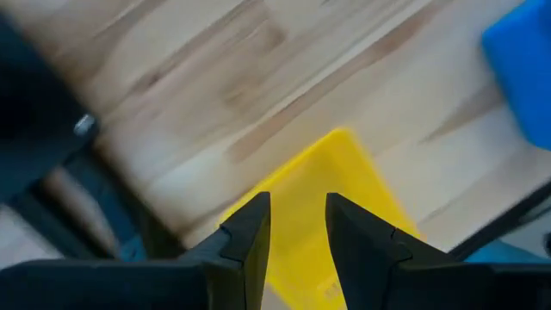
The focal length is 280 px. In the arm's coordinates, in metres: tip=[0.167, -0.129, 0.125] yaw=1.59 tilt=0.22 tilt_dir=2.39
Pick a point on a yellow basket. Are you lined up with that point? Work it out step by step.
Yellow basket: pixel (331, 167)
Where the gripper would land: (263, 146)
Gap right in the image: about 0.068 m
Gap up in the image: about -0.022 m
Image right, in the arm's axes = (cos(yaw), sin(yaw)) = (cos(1.59), sin(1.59)) = (-0.019, 1.000)
Image up, in the arm's axes = (-sin(yaw), cos(yaw)) = (-1.000, -0.019)
Move = gap right * image right + gap up * image up = 0.068 * (-0.019, 1.000) + (-0.022) * (-1.000, -0.019) = (0.021, 0.068) m
New position = tip + move = (0.167, -0.129) + (0.021, 0.068) = (0.188, -0.061) m
Length of the move = sqrt(0.021^2 + 0.068^2) = 0.071 m
Lined up (within 0.02 m)? 0.071 >= 0.02, so no
